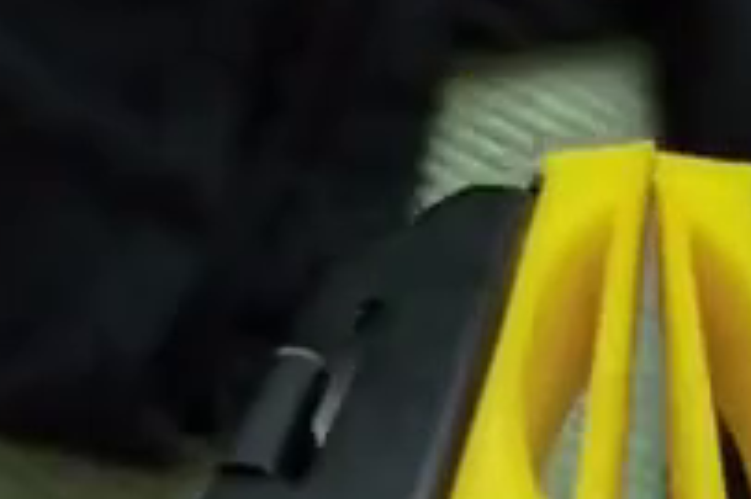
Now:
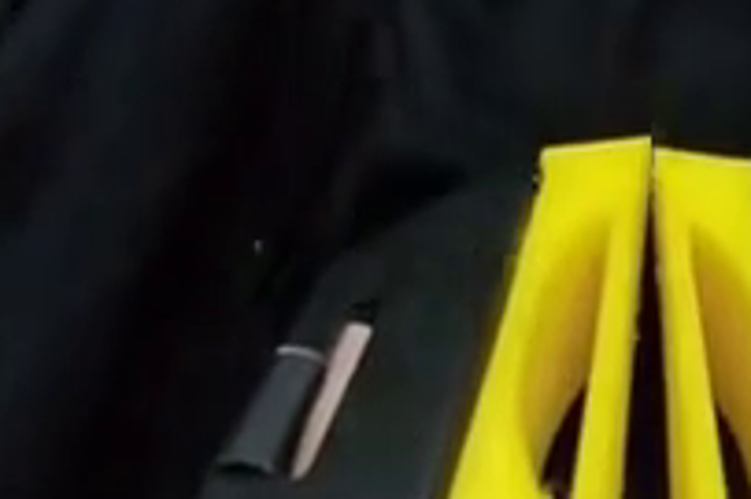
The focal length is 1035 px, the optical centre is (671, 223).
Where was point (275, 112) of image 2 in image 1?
out of view
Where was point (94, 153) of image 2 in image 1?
out of view
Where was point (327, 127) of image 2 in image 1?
out of view
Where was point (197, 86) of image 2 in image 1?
out of view
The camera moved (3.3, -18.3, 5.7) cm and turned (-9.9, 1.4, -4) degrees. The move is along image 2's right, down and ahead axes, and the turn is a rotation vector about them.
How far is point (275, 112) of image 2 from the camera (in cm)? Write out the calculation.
Same point in image 1: out of view, so can't triangulate
Estimated depth ≈ 14.2 cm
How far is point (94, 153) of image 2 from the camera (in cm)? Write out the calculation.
Same point in image 1: out of view, so can't triangulate
Estimated depth ≈ 13.2 cm
